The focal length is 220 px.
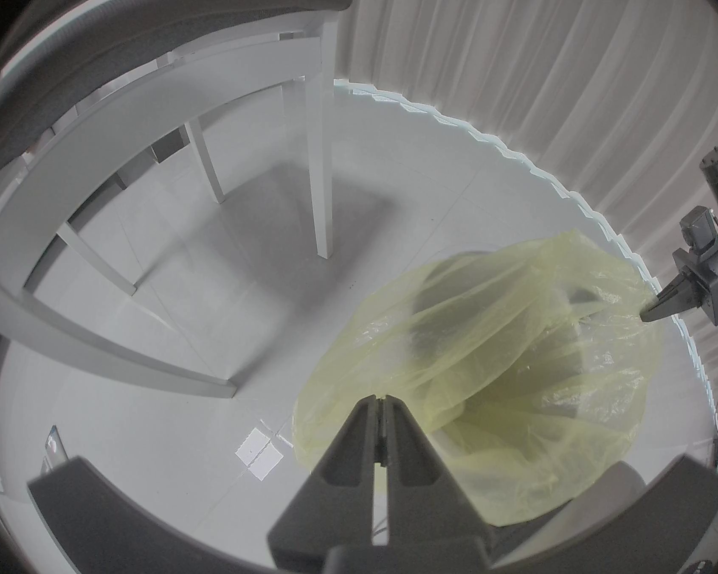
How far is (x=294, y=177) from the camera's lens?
608 mm

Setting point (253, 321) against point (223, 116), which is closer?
point (253, 321)

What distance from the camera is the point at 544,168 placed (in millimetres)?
827

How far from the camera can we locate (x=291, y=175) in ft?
2.01

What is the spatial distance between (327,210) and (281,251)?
173 millimetres

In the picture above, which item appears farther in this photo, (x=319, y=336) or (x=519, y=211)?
(x=519, y=211)

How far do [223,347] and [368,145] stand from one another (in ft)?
2.62

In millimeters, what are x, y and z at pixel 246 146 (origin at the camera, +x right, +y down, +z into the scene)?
(-432, -523, 691)

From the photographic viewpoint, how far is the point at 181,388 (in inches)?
8.16

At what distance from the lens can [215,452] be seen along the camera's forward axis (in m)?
0.28

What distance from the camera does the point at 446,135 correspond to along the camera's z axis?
2.910 feet

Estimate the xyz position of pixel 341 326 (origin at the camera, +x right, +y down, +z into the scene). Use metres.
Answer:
(-0.033, 0.074, 0.408)

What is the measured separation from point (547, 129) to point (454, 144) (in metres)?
0.51

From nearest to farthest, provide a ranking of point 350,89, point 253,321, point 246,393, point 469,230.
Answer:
point 246,393, point 253,321, point 469,230, point 350,89

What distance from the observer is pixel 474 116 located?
90.8 cm

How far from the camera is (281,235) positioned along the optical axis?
0.50 m

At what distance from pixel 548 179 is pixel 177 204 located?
1.62 meters

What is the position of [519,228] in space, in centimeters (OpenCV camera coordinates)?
(53.1, -19.7, 60.5)

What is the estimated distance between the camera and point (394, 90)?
1049mm

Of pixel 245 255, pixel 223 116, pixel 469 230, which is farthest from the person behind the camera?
pixel 223 116

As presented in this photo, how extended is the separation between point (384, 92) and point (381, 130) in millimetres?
602

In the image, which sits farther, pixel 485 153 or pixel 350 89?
pixel 350 89

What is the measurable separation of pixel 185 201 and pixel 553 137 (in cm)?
154.3
